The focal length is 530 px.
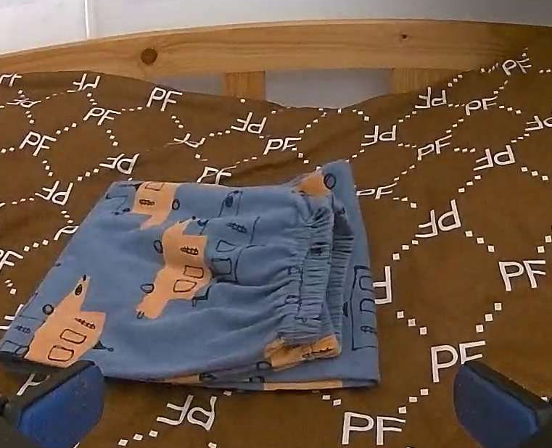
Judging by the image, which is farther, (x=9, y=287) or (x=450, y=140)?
(x=450, y=140)

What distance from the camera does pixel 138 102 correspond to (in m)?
0.578

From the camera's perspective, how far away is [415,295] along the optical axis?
33.2 centimetres

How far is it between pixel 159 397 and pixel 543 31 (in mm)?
550

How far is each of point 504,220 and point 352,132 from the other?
0.210 metres

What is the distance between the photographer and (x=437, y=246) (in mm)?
348

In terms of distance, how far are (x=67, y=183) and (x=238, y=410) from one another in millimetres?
317

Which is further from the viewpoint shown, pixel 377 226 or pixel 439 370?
pixel 377 226

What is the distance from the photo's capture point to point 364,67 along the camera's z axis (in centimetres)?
58.0

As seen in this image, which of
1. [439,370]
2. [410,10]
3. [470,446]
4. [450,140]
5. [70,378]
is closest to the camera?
[70,378]

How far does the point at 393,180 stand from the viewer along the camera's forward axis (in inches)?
17.31

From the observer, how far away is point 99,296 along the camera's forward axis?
34.5 centimetres

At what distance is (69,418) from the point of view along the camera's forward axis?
107mm

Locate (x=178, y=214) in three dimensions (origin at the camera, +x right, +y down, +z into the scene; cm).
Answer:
(-7.2, -0.7, 40.0)

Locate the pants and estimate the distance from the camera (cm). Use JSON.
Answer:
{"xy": [199, 285], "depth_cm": 34.5}

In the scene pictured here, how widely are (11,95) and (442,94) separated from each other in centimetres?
48.6

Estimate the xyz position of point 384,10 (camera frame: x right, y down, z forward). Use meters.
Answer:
(0.132, -0.260, 0.617)

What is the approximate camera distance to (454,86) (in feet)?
1.752
